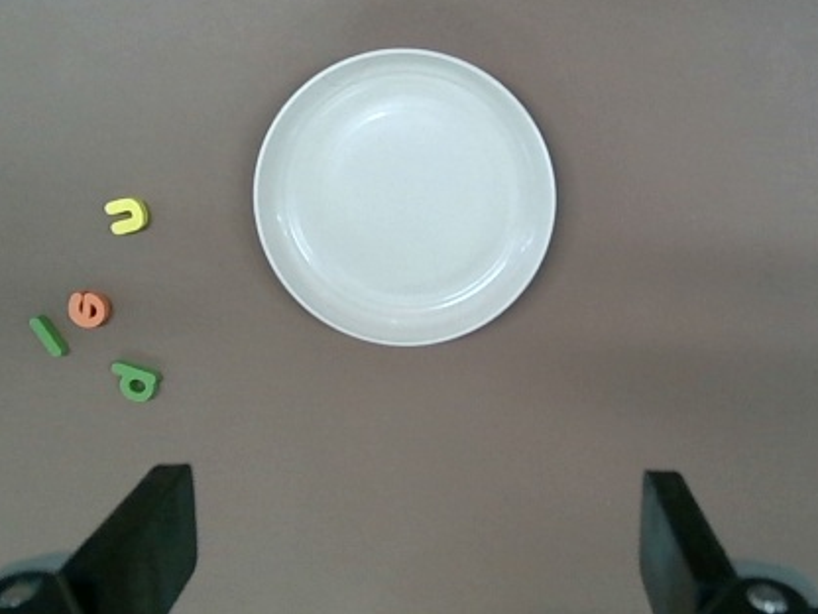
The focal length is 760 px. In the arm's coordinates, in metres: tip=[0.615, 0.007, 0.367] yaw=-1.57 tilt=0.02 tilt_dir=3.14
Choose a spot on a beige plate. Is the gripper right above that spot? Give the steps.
Beige plate: at (406, 199)
Going straight down, the gripper lands at: (454, 224)
Error right in the picture ≈ -0.032 m
Error up in the picture ≈ 0.017 m
Picture right, in the arm's axes = (cos(yaw), sin(yaw)) = (cos(-1.57), sin(-1.57)) = (0.001, -1.000)
Picture up, in the arm's axes = (-sin(yaw), cos(yaw)) = (1.000, 0.001)
Move = error right · picture right + error up · picture up = -0.032 · (0.001, -1.000) + 0.017 · (1.000, 0.001) = (0.017, 0.032) m
Goal = tip + move = (0.615, 0.007) + (0.017, 0.032) = (0.632, 0.039) m
Distance to move = √(0.017² + 0.032²) = 0.036 m
Lined up (within 0.02 m)? 0.036 ≥ 0.02, so no
